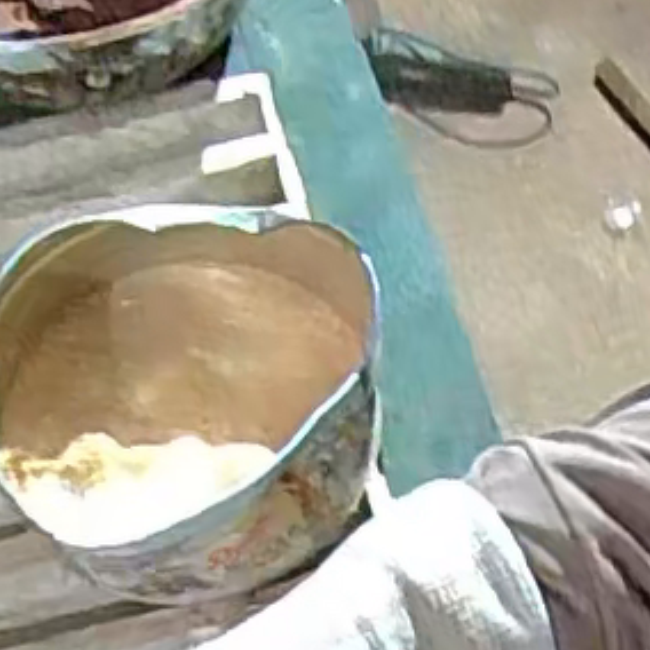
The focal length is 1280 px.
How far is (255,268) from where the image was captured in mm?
547

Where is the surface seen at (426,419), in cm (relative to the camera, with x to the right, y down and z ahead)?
(4.0, 3.7, 51.3)

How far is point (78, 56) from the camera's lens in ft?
1.79

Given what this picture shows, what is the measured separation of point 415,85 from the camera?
1755 mm

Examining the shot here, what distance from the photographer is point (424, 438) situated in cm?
51.2

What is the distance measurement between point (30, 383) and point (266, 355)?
9.6cm

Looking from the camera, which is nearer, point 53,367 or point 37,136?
point 53,367

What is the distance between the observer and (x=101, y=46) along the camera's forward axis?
0.54 m

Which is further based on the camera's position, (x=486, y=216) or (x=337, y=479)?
(x=486, y=216)

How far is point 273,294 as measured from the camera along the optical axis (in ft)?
1.78

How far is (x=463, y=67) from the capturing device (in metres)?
1.81

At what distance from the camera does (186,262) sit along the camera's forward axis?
0.55 m

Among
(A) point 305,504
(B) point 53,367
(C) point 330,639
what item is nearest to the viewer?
(C) point 330,639

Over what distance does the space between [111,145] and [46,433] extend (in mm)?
163

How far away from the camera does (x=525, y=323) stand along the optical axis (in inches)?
63.82

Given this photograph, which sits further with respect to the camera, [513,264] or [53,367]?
[513,264]

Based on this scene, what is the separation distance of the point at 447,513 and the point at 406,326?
0.705ft

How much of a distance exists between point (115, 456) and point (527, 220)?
1222 mm

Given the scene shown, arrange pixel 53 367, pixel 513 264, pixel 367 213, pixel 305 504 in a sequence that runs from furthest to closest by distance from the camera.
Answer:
pixel 513 264
pixel 367 213
pixel 53 367
pixel 305 504

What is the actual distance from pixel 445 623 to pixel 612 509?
54mm

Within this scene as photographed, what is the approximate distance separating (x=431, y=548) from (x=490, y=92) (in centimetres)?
155.1

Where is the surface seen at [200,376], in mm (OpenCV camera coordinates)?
(-51, 21, 519)

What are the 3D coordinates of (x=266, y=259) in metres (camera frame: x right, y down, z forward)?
(-0.025, -0.028, 0.548)
